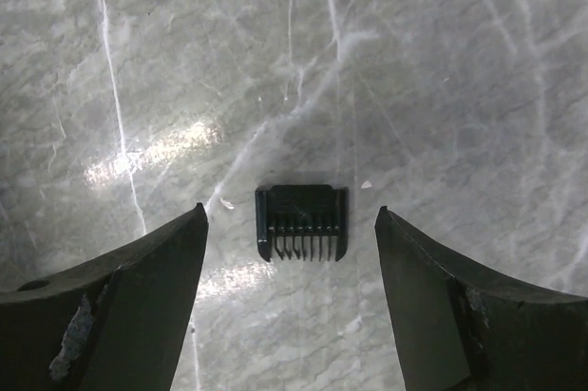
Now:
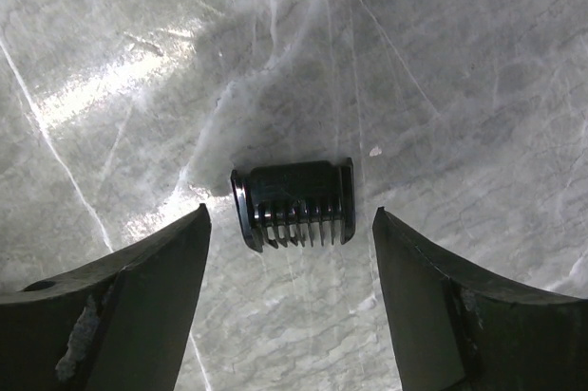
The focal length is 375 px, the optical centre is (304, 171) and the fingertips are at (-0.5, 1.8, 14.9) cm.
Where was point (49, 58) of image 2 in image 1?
[142, 93]
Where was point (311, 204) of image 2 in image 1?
[314, 219]
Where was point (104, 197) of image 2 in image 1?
[152, 202]
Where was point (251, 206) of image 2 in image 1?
[267, 217]
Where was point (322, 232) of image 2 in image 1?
[321, 248]
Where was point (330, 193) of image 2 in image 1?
[330, 211]
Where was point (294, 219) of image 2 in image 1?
[300, 232]
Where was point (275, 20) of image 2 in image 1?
[301, 82]
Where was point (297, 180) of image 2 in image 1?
[306, 197]
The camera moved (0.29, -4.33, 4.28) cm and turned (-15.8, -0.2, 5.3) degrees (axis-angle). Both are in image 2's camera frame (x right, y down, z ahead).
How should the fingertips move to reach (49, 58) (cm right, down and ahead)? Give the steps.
Match in image 1: (142, 93)
Lens distortion: small
With the camera's turn undone = (142, 93) rotated by (15.8, 0.2, -5.3) degrees = (116, -7)
Parallax in x = 116 - 49 = 67 px
Pixels from centre = 116 - 304 = -188 px
Depth = (focal length * move right - pixels from centre * move ahead) / parallax = (375 * 0.29 - (-188) * 4.28) / 67 = (108.75 - (-804.64)) / 67 = 913.39 / 67 = 13.6 cm
Right of the camera ~ -9.4 cm
Down from the camera ~ -4.2 cm
From the fingertips = (right, down, depth) - fingertips = (-9.4, -4.2, 13.6) - (-0.5, 1.8, 14.9) = (-8.9, -6.0, -1.3) cm
Between the fingers? no
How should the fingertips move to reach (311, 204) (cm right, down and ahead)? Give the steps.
Match in image 1: (314, 219)
Lens distortion: small
With the camera's turn undone = (314, 219) rotated by (15.8, 0.2, -5.3) degrees = (315, 114)
Parallax in y = 114 - 204 = -90 px
Pixels from centre = 114 - 171 = -57 px
Depth = (focal length * move down - pixels from centre * move ahead) / parallax = (375 * (-4.33) - (-57) * 4.28) / (-90) = (-1623.75 - (-243.96)) / (-90) = -1379.79 / (-90) = 15.3 cm
Right of the camera = (x - centre x) * depth / focal length = (311 - 304) * 15.3 / 375 = 0.3 cm
Down from the camera = (y - centre y) * depth / focal length = (204 - 171) * 15.3 / 375 = 1.3 cm
From the fingertips = (right, down, depth) - fingertips = (0.3, 1.3, 15.3) - (-0.5, 1.8, 14.9) = (0.8, -0.5, 0.4) cm
Between the fingers? maybe
